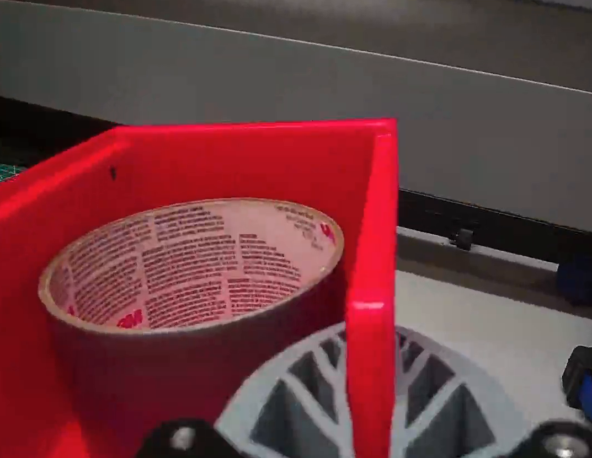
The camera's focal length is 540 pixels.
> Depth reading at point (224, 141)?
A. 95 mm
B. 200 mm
B
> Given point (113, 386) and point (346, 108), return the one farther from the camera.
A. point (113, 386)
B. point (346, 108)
B
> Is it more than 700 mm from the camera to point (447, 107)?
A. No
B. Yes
A
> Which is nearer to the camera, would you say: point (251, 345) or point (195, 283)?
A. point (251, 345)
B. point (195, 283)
A
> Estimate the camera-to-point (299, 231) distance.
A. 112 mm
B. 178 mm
B
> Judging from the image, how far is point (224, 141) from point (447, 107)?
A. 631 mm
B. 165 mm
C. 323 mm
B
